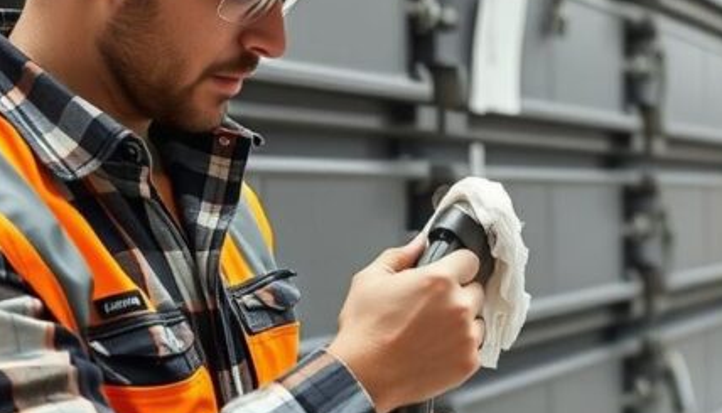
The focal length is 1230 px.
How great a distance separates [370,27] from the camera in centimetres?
162

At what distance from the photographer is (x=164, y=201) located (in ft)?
3.42

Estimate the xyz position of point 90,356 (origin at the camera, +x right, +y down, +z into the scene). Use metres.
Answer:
(-0.18, 0.10, 0.86)

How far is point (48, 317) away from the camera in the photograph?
826mm

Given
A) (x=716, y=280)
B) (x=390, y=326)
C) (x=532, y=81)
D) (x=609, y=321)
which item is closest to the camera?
(x=390, y=326)

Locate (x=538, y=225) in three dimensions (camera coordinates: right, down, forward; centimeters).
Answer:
(30, 3, 207)

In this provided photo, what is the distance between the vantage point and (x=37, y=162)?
91 centimetres

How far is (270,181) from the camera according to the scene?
4.69 feet

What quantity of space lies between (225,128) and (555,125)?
1.25m

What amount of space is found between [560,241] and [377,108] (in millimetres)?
597

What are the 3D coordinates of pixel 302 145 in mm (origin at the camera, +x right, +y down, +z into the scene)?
(-72, -77, 1559)

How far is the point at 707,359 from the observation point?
296cm

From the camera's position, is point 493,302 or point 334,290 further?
point 334,290

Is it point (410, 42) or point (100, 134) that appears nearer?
point (100, 134)

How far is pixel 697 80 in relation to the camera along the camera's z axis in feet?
9.48

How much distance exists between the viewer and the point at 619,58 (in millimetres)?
2451

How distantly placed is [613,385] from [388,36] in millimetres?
1052

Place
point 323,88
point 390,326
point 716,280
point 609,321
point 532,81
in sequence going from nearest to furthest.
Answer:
point 390,326
point 323,88
point 532,81
point 609,321
point 716,280

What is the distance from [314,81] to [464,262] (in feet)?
1.92

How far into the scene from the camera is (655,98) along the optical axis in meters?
2.52

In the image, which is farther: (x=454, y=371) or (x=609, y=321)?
(x=609, y=321)

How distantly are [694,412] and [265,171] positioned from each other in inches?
69.8

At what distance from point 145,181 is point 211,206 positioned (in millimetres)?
99
